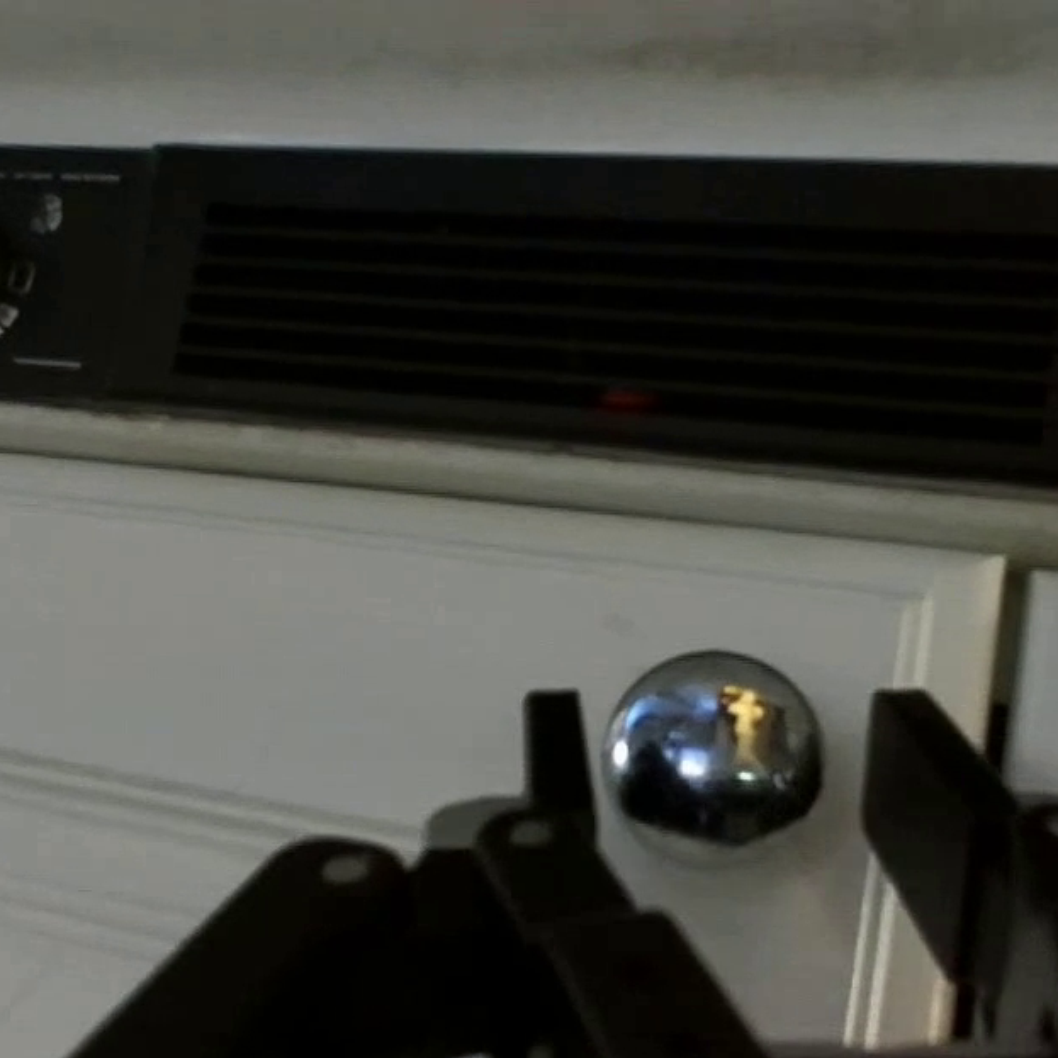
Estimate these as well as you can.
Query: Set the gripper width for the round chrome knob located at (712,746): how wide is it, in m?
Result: My estimate is 0.031 m.
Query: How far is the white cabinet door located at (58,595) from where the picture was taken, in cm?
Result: 23.6 cm.
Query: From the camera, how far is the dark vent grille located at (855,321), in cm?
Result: Close to 19.8 cm.
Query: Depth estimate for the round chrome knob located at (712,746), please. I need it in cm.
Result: The camera is 18.1 cm from the round chrome knob located at (712,746).
